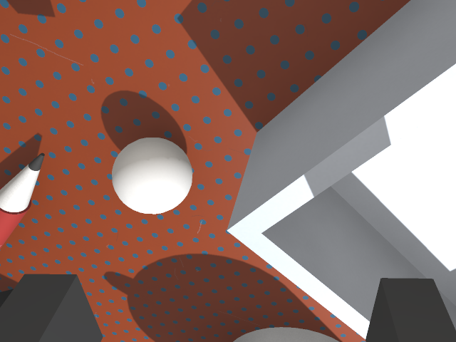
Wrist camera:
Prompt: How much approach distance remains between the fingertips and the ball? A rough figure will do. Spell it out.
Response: Six centimetres

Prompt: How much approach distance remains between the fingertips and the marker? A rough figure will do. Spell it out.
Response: Seven centimetres

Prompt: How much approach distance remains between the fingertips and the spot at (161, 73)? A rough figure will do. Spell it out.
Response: Eight centimetres

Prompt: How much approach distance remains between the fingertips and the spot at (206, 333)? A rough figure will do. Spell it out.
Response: Eight centimetres

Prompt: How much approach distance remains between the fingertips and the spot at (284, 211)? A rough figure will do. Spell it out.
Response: Two centimetres

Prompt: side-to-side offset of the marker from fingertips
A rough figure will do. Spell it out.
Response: Left twelve centimetres

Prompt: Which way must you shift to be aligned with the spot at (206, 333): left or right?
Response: Left

